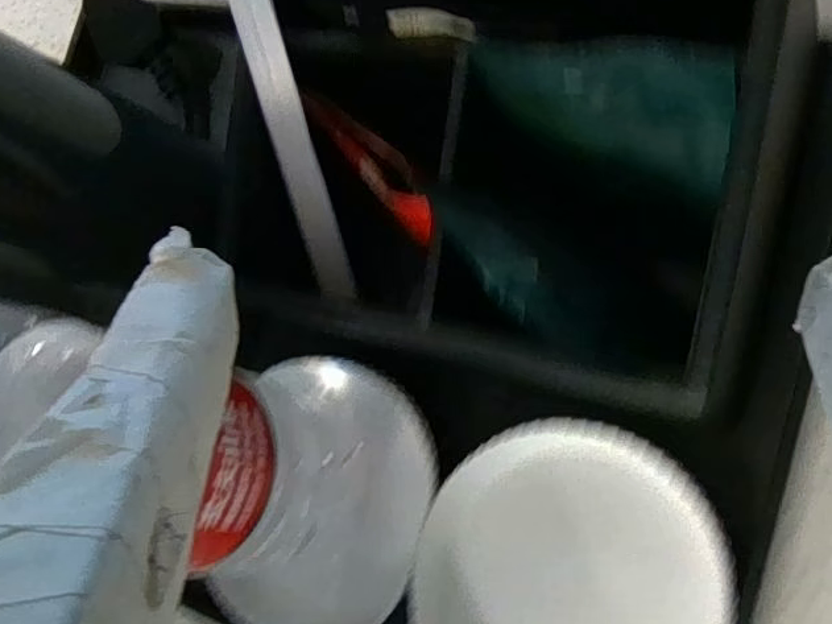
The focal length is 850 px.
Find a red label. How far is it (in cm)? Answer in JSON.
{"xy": [244, 458], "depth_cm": 24.3}
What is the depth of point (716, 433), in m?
0.258
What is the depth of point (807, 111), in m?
0.257
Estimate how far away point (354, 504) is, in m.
0.295
